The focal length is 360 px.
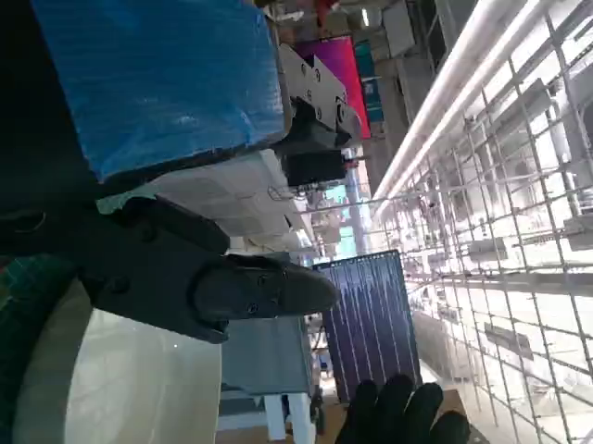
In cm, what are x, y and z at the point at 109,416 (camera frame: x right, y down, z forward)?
(-15.5, 16.1, 30.0)

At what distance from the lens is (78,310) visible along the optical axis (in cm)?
24.3

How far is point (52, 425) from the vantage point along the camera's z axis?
19.7 centimetres

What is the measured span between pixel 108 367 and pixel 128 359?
0.033 meters

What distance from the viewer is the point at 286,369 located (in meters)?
1.091

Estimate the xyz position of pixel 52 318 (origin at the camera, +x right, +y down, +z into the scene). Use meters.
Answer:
(-0.164, 0.064, 0.243)

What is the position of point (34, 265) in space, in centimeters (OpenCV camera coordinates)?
(-18.1, 2.8, 24.9)

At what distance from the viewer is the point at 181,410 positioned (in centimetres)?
39.9

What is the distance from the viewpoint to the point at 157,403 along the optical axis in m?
0.384

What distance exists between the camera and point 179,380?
16.42 inches

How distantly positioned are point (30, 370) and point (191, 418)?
22.3 cm

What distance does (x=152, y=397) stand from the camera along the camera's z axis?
375 millimetres

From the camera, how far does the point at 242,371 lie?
1103mm

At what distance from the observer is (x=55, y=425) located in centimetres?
19.7

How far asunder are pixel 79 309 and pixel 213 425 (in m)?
0.225
